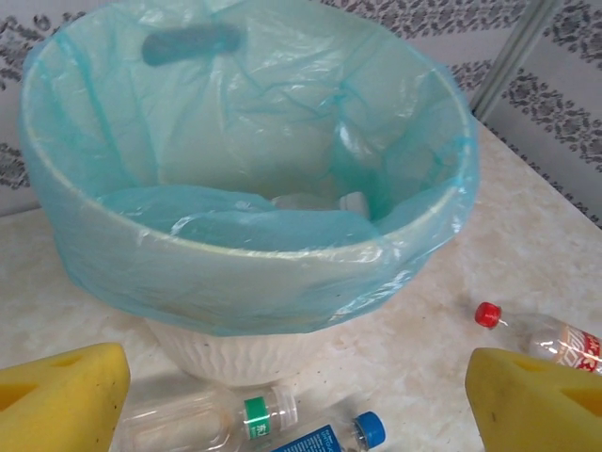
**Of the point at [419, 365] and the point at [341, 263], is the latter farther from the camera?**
no

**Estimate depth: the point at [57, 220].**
16.7 cm

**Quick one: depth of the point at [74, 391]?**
7.3 cm

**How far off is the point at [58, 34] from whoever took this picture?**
22.2 cm

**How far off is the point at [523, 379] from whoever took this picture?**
7.3 cm

